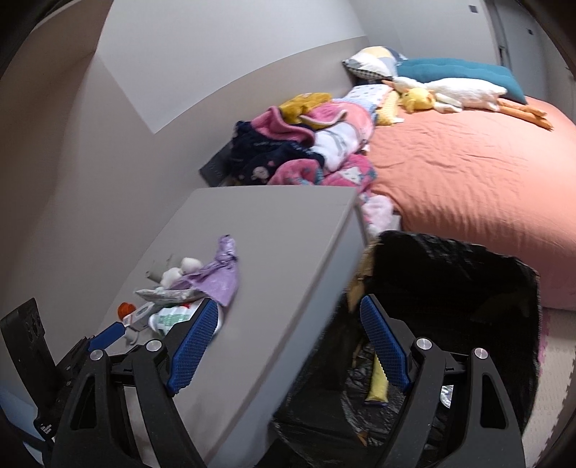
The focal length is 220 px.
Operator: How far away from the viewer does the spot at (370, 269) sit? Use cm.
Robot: 37.9 cm
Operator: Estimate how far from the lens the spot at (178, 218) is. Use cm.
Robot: 54.7 cm
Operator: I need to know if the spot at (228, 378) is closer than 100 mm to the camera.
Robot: No
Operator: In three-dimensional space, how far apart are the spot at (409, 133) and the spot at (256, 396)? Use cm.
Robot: 110.0 cm
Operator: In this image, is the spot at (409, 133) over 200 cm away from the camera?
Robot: No
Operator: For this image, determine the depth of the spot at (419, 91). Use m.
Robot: 0.873 m
